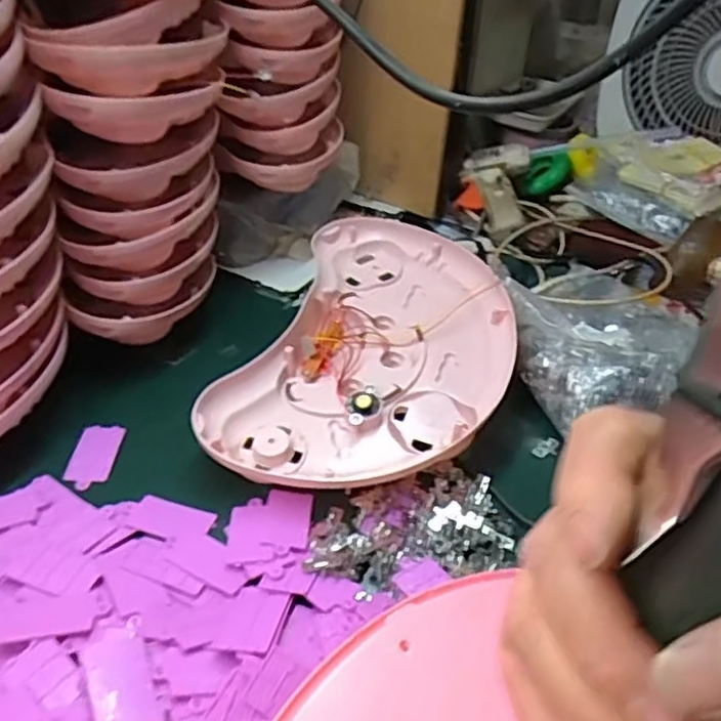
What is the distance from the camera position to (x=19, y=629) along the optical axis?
0.422m

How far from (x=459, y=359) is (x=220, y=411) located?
220 mm

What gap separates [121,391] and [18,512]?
0.145 m

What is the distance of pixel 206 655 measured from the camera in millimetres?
406

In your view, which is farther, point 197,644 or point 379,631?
point 197,644

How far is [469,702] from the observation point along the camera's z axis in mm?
347

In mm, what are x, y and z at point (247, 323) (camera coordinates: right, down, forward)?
(-122, -40, 746)

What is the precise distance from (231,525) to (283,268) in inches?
14.67

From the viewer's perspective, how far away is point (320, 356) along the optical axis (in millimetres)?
639

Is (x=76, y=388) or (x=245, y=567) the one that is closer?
(x=245, y=567)

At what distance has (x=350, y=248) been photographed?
2.432 ft

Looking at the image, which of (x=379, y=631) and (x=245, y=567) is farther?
(x=245, y=567)

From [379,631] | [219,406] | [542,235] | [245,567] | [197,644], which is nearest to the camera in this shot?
[379,631]

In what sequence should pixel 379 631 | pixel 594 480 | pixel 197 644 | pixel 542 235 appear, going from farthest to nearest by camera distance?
pixel 542 235 > pixel 197 644 > pixel 379 631 > pixel 594 480

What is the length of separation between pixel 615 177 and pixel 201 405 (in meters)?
0.580

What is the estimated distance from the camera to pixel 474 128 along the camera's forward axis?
0.978 metres

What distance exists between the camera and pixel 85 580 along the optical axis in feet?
1.521

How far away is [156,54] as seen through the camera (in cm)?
52.4

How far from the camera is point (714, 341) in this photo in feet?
0.466

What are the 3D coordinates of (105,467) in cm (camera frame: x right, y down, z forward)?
(-20.3, 8.6, 55.5)

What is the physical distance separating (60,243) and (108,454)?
7.12 inches

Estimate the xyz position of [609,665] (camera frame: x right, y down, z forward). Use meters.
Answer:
(0.057, 0.069, 0.158)

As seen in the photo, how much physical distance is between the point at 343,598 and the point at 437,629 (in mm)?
92
